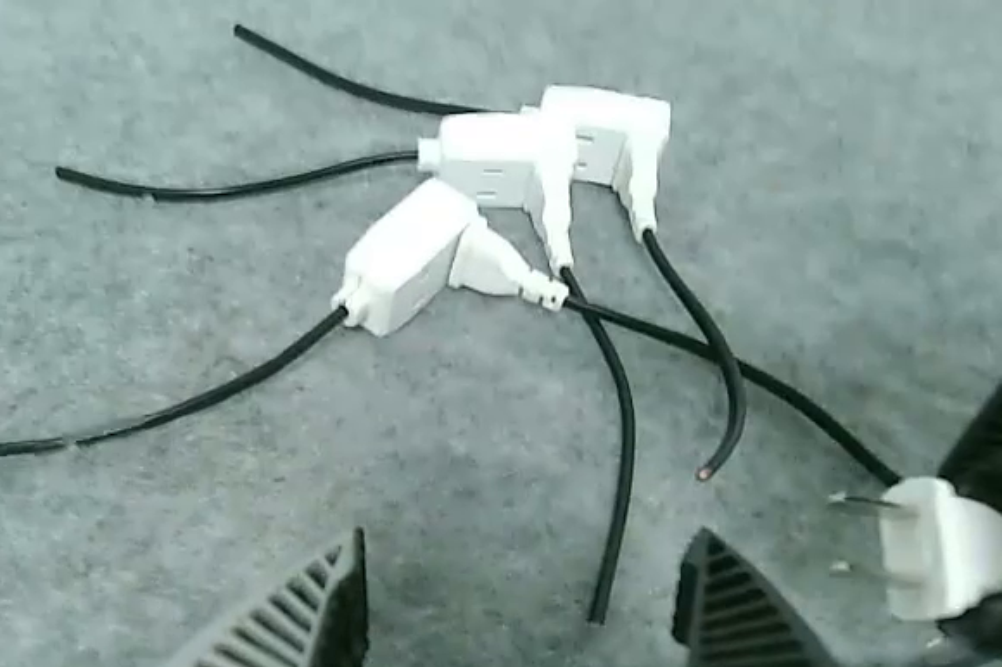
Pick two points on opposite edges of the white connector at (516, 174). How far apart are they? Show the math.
Physical size ~ 3.8 cm
Opposite edges: (492, 207), (558, 120)
Apparent size = sqrt((558 - 492)**2 + (207 - 120)**2) = 109 px
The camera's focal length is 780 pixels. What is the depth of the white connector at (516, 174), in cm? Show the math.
Depth = focal length * physical size / apparent size = 780 * 3.8 / 109 = 27.2 cm
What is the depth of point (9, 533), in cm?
19.7
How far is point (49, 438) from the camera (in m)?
0.215
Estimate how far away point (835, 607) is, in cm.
21.7
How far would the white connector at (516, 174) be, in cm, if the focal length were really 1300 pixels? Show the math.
Depth = focal length * physical size / apparent size = 1300 * 3.8 / 109 = 45.3 cm
